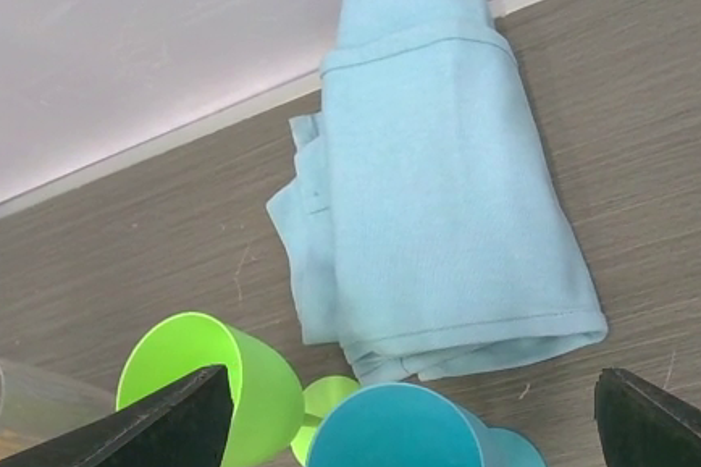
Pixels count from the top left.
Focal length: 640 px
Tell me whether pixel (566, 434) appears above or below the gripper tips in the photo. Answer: below
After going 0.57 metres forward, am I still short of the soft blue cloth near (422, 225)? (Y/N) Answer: N
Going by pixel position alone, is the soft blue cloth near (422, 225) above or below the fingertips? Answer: above
